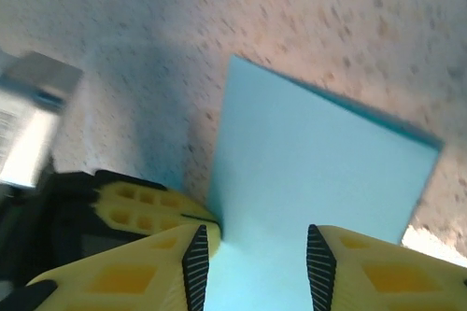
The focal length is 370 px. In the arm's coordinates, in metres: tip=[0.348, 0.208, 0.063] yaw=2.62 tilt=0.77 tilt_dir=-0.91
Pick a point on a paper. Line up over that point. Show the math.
Paper: pixel (300, 162)
Where the gripper would land: (358, 179)
Gap right in the picture ≈ -0.027 m
Gap up in the picture ≈ 0.001 m
Picture right, in the arm's axes = (cos(yaw), sin(yaw)) = (cos(2.62), sin(2.62)) = (-0.867, 0.498)
Picture up, in the arm's axes = (-sin(yaw), cos(yaw)) = (-0.498, -0.867)
Move = gap right × picture right + gap up × picture up = -0.027 × (-0.867, 0.498) + 0.001 × (-0.498, -0.867) = (0.023, -0.014) m
Target = tip + move = (0.348, 0.208) + (0.023, -0.014) = (0.371, 0.194) m
Distance to move = √(0.023² + (-0.014)²) = 0.027 m
Lined up before the move (within 0.02 m)? 0.027 ≥ 0.02, so no
